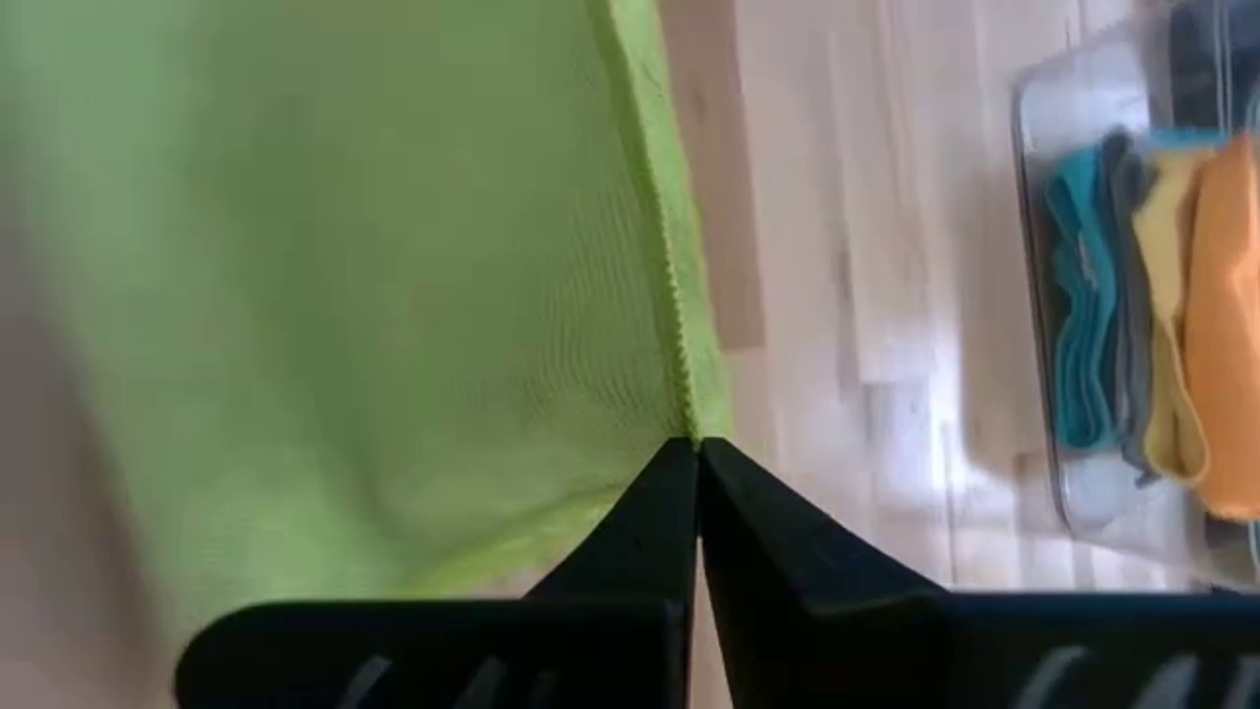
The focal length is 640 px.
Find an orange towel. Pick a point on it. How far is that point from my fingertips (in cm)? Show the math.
Where the fingertips would meet: at (701, 467), depth ~ 10.9 cm
Orange towel: at (1223, 304), depth ~ 25.9 cm
Ahead = object depth - fingertip depth = 25.9 - 10.9 = 15.0 cm
Right of the fingertips ~ 22.9 cm
Down from the fingertips ~ -4.1 cm
Distance = sqrt(ahead**2 + right**2 + down**2) = sqrt(15.0**2 + 22.9**2 + (-4.1)**2) = 27.7 cm
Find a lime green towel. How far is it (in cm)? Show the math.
Location: (361, 213)
Edge pixels: (65, 322), (695, 223)
Apparent size = sqrt((695 - 65)**2 + (322 - 223)**2) = 638 px
True size ~ 15.5 cm
Distance = focal length * true size / apparent size = 640 * 15.5 / 638 = 15.5 cm
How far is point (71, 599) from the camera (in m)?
0.129
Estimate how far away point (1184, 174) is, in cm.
26.7
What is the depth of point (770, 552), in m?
0.066
